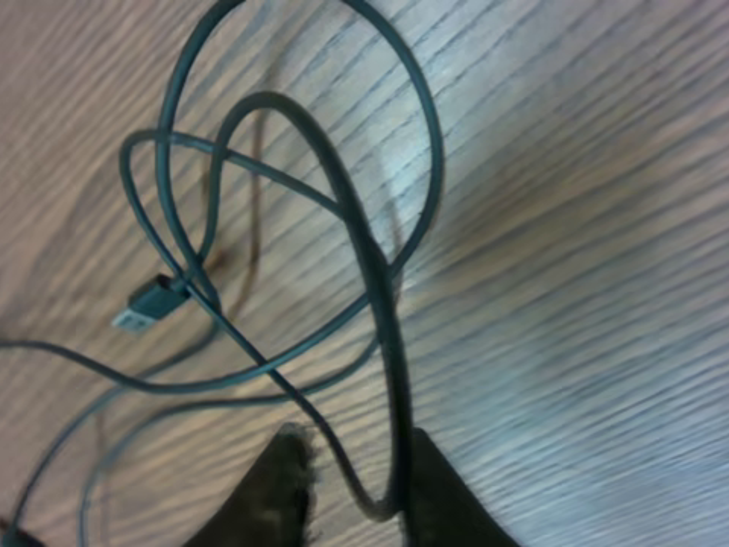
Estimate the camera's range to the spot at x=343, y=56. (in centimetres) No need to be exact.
Around 18 cm.
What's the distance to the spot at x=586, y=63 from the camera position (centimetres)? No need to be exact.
Around 16 cm.
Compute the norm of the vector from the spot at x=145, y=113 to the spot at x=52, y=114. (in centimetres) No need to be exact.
Around 5 cm.
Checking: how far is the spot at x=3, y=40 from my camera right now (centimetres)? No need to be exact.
Around 21 cm.
